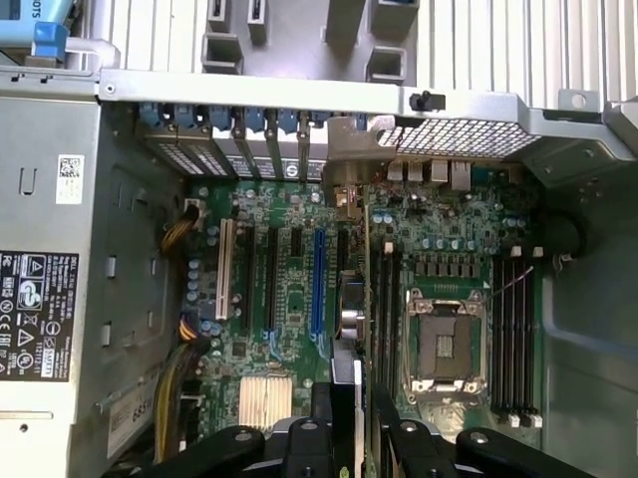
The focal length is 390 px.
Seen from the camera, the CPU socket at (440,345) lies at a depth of 34.9 cm.
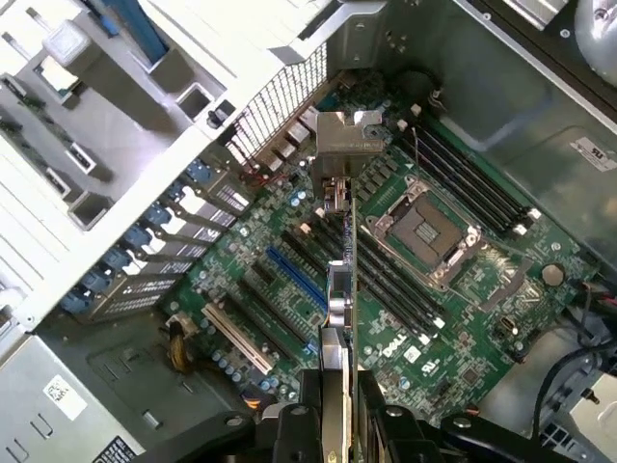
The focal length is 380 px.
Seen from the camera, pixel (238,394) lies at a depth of 35.6 cm.
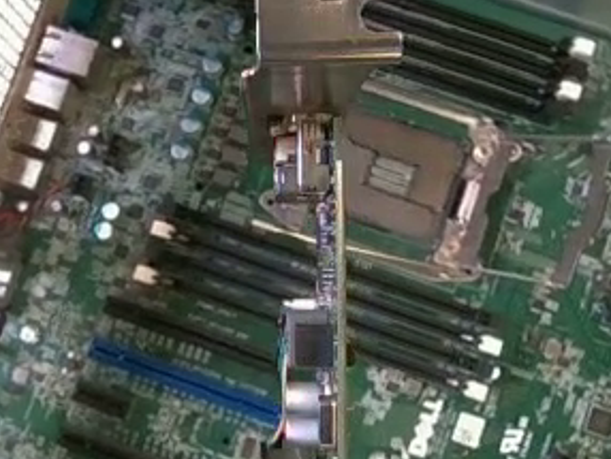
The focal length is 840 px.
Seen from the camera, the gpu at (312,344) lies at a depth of 14.1 cm.
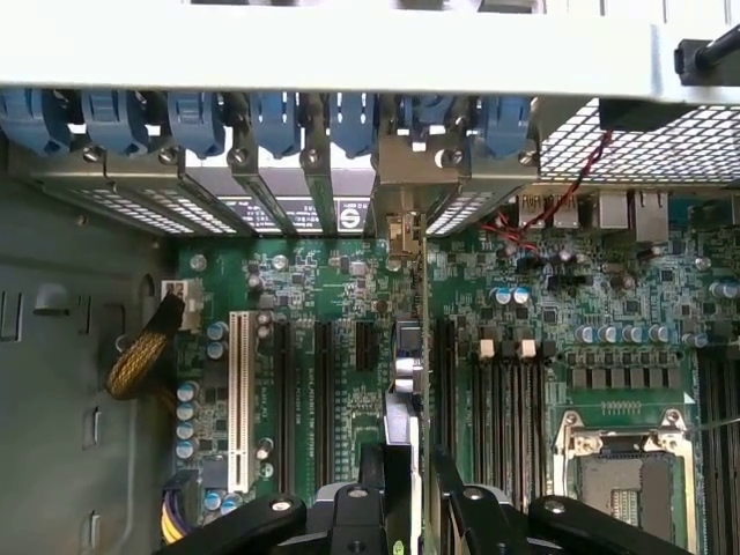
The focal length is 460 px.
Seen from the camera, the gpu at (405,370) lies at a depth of 13.7 cm.
